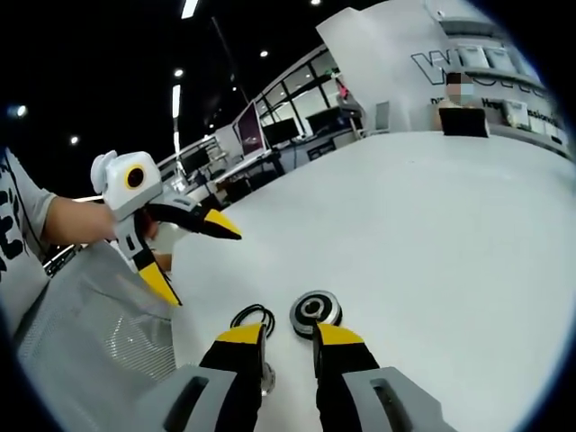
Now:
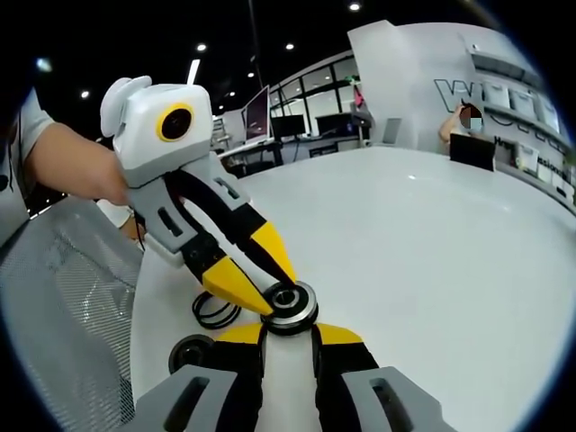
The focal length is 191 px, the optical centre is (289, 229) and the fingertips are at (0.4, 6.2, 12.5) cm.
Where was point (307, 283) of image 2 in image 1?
[328, 290]
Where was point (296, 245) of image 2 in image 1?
[310, 254]
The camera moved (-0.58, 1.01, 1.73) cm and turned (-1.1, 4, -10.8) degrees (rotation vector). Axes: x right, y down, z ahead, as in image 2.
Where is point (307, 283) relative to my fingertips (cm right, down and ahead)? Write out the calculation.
Match in image 1: (328, 290)
Lens distortion: small
Without the rotation = (328, 290) rotated by (1.1, -4, 10.8) degrees = (303, 290)
Parallax in y = 290 - 283 = 7 px, too small to triangulate
Depth by eye ≈ 16.6 cm
Right of the camera = (x - centre x) * depth / focal length = (307 - 289) * 16.6 / 191 = 1.6 cm
Down from the camera = (y - centre y) * depth / focal length = (283 - 229) * 16.6 / 191 = 4.7 cm
From the fingertips = (right, down, depth) - fingertips = (1.6, 4.7, 16.6) - (0.4, 6.2, 12.5) = (1.2, -1.5, 4.1) cm
Between the fingers? no
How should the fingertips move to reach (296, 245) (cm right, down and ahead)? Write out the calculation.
Match in image 1: (310, 254)
Lens distortion: small
Without the rotation = (310, 254) rotated by (1.1, -4, 10.8) degrees = (292, 252)
Parallax in y = 252 - 245 = 7 px, too small to triangulate
Depth by eye ≈ 22.2 cm
Right of the camera = (x - centre x) * depth / focal length = (296 - 289) * 22.2 / 191 = 0.8 cm
Down from the camera = (y - centre y) * depth / focal length = (245 - 229) * 22.2 / 191 = 1.9 cm
From the fingertips = (right, down, depth) - fingertips = (0.8, 1.9, 22.2) - (0.4, 6.2, 12.5) = (0.4, -4.3, 9.7) cm
Between the fingers? no
